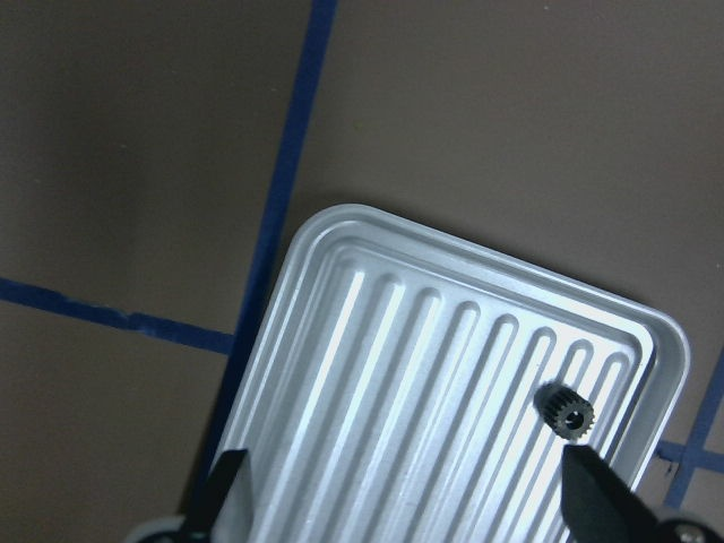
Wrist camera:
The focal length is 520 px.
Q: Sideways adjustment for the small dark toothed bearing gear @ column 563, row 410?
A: Right by 0.081 metres
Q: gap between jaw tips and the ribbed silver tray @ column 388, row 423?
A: Around 0.094 metres
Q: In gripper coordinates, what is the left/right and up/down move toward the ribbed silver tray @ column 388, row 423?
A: Left by 0.001 metres, down by 0.023 metres
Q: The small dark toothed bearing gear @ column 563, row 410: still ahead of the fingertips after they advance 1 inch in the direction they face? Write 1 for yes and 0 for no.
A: 1
